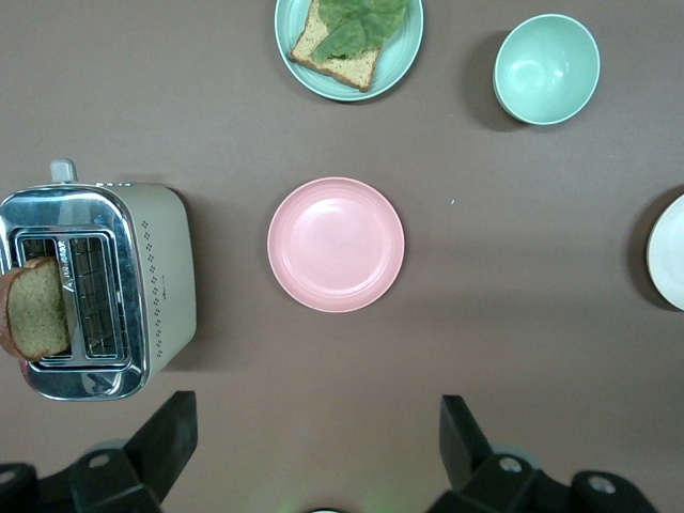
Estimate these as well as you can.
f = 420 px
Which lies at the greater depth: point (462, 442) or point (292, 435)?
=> Point (292, 435), it's more distant.
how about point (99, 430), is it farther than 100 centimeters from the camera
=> no
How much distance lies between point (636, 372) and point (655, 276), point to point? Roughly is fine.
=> 17 centimeters or so.
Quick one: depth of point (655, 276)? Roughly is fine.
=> It's about 60 centimeters away.
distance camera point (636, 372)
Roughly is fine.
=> 65 centimeters or so.
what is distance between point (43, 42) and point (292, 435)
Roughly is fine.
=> It comes to 69 centimeters.
